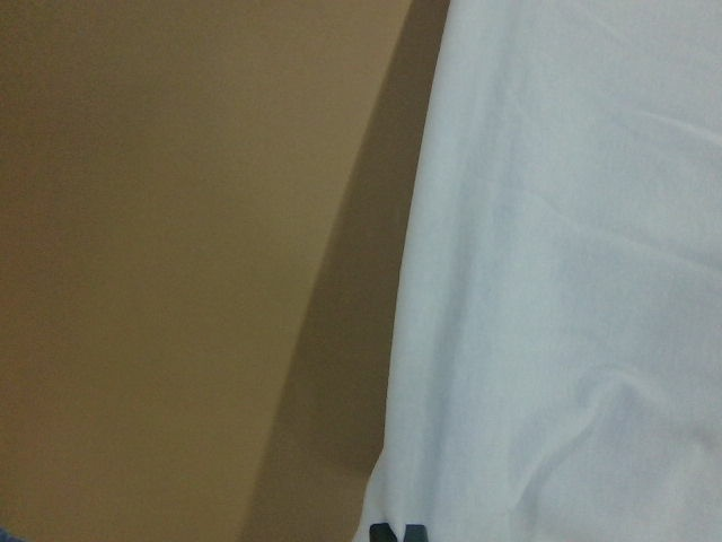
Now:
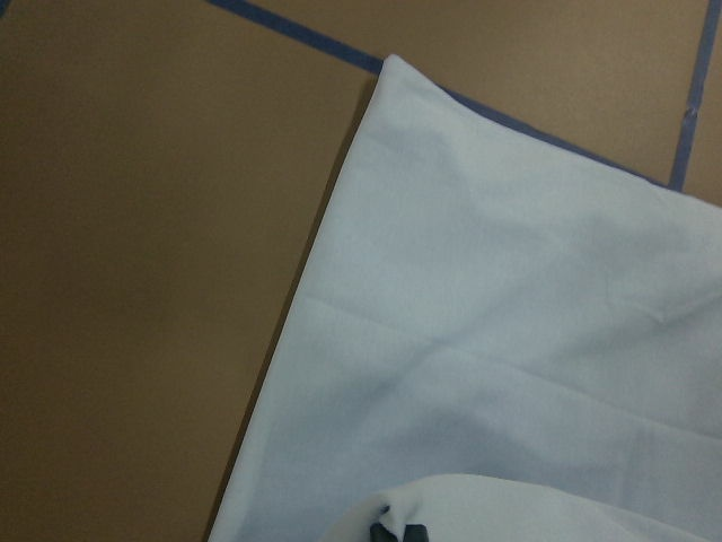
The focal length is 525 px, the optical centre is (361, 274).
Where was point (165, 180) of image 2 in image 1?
out of view
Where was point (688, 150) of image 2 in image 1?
out of view
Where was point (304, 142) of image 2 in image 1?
out of view
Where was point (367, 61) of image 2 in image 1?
out of view
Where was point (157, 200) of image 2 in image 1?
out of view
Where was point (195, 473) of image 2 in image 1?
[311, 215]
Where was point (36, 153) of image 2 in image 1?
out of view
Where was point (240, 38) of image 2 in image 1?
out of view
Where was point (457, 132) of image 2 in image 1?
out of view
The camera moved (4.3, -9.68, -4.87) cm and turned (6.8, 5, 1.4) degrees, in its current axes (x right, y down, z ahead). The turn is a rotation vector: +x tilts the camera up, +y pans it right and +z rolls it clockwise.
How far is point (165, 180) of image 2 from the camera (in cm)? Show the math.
Same point in image 1: out of view, so can't triangulate
Depth by eye: about 28.0 cm
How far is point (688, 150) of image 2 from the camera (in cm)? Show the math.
Same point in image 1: out of view, so can't triangulate
Depth by eye: about 33.2 cm
